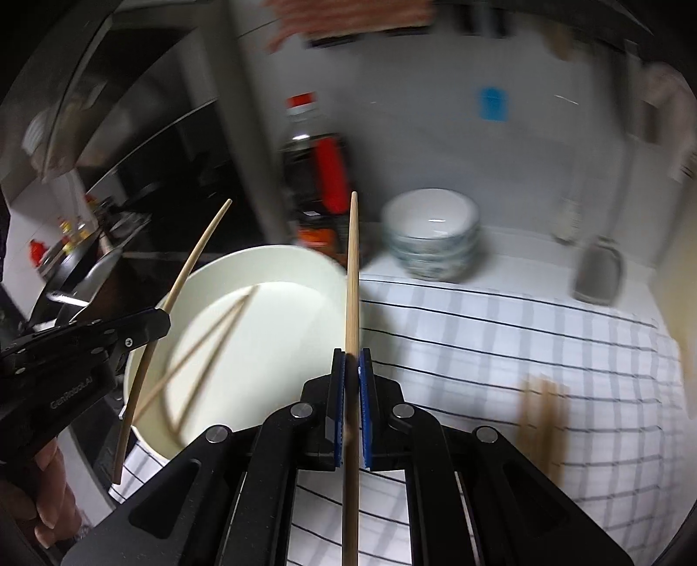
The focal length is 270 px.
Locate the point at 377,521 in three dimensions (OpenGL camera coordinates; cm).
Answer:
(2.4, -19.6, -17.2)

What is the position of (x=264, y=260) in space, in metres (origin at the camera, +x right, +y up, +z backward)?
(-0.118, 0.051, -0.355)

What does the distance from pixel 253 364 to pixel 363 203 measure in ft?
0.969

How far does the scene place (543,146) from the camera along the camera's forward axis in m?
0.240

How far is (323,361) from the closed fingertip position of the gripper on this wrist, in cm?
15.3

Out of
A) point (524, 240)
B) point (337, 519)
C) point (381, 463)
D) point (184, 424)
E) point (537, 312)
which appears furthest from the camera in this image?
point (524, 240)

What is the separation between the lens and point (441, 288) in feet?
1.057

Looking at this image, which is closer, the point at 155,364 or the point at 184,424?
the point at 184,424

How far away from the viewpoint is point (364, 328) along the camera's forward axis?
12.70 inches

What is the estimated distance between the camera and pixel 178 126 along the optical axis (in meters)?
0.300

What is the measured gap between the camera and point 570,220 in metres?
0.275

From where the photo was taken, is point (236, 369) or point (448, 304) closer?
point (236, 369)

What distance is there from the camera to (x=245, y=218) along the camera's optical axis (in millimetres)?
413

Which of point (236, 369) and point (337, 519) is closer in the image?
point (337, 519)

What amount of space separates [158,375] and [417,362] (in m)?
0.332

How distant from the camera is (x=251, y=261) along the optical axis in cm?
35.8

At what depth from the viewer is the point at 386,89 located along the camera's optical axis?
272mm

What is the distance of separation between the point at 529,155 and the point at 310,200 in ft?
0.999

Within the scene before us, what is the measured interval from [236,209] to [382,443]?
1.416ft

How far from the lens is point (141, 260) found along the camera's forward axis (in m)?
0.639

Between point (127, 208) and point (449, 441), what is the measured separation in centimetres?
84.7

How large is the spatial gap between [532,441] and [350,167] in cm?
38.4

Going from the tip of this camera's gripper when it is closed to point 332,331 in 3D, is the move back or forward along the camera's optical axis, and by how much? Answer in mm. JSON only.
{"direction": "forward", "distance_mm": 172}

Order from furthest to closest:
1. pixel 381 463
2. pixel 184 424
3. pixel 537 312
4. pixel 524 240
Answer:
pixel 524 240
pixel 537 312
pixel 184 424
pixel 381 463

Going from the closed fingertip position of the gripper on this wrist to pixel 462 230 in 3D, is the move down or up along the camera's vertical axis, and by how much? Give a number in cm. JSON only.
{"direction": "up", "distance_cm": 11.2}

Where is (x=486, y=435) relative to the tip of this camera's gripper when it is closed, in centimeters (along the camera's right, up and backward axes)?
(3.9, -0.4, 6.5)

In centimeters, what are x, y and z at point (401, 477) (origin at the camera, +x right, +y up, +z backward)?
(4.7, -16.3, -19.9)
